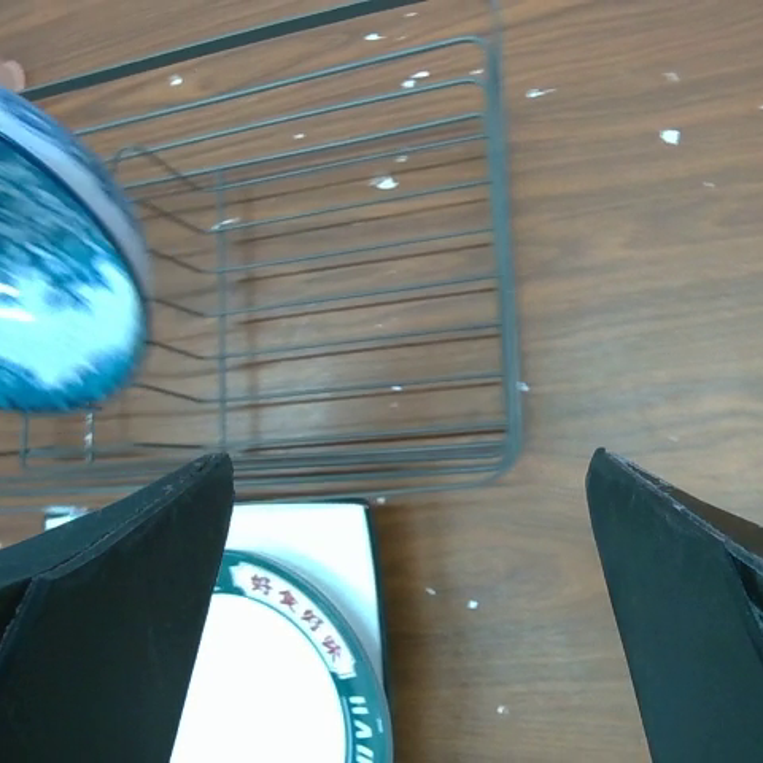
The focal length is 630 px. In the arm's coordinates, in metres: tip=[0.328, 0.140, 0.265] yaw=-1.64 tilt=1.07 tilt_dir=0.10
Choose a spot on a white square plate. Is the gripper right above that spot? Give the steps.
White square plate: at (321, 541)
Where the gripper would land: (528, 484)
Error right in the image ≈ -0.106 m
Error up in the image ≈ -0.031 m
Image right, in the arm's axes = (cos(yaw), sin(yaw)) = (cos(-1.64), sin(-1.64)) = (-0.069, -0.998)
Image up, in the arm's axes = (-sin(yaw), cos(yaw)) = (0.998, -0.069)
Move = error right · image right + error up · image up = -0.106 · (-0.069, -0.998) + (-0.031) · (0.998, -0.069) = (-0.024, 0.108) m
Goal = tip + move = (0.328, 0.140) + (-0.024, 0.108) = (0.304, 0.248) m
Distance to move = √((-0.024)² + 0.108²) = 0.111 m
Lined up (within 0.02 m)? 0.111 ≥ 0.02, so no
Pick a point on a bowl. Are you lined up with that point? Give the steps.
Bowl: at (3, 271)
Where the gripper would land: (528, 484)
Error right in the image ≈ -0.117 m
Error up in the image ≈ 0.056 m
Image right, in the arm's axes = (cos(yaw), sin(yaw)) = (cos(-1.64), sin(-1.64)) = (-0.069, -0.998)
Image up, in the arm's axes = (-sin(yaw), cos(yaw)) = (0.998, -0.069)
Move = error right · image right + error up · image up = -0.117 · (-0.069, -0.998) + 0.056 · (0.998, -0.069) = (0.064, 0.113) m
Goal = tip + move = (0.328, 0.140) + (0.064, 0.113) = (0.392, 0.253) m
Distance to move = √(0.064² + 0.113²) = 0.130 m
Lined up (within 0.02 m)? 0.130 ≥ 0.02, so no
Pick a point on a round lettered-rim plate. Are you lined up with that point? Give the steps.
Round lettered-rim plate: at (274, 668)
Where the gripper would land: (528, 484)
Error right in the image ≈ -0.134 m
Error up in the image ≈ -0.102 m
Image right, in the arm's axes = (cos(yaw), sin(yaw)) = (cos(-1.64), sin(-1.64)) = (-0.069, -0.998)
Image up, in the arm's axes = (-sin(yaw), cos(yaw)) = (0.998, -0.069)
Move = error right · image right + error up · image up = -0.134 · (-0.069, -0.998) + (-0.102) · (0.998, -0.069) = (-0.093, 0.141) m
Goal = tip + move = (0.328, 0.140) + (-0.093, 0.141) = (0.235, 0.281) m
Distance to move = √((-0.093)² + 0.141²) = 0.169 m
Lined up (within 0.02 m)? 0.169 ≥ 0.02, so no
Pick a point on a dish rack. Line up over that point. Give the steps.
Dish rack: at (353, 286)
Where the gripper would land: (528, 484)
Error right in the image ≈ -0.115 m
Error up in the image ≈ 0.134 m
Image right, in the arm's axes = (cos(yaw), sin(yaw)) = (cos(-1.64), sin(-1.64)) = (-0.069, -0.998)
Image up, in the arm's axes = (-sin(yaw), cos(yaw)) = (0.998, -0.069)
Move = error right · image right + error up · image up = -0.115 · (-0.069, -0.998) + 0.134 · (0.998, -0.069) = (0.142, 0.106) m
Goal = tip + move = (0.328, 0.140) + (0.142, 0.106) = (0.470, 0.246) m
Distance to move = √(0.142² + 0.106²) = 0.177 m
Lined up before moving (within 0.02 m)? 0.177 ≥ 0.02, so no
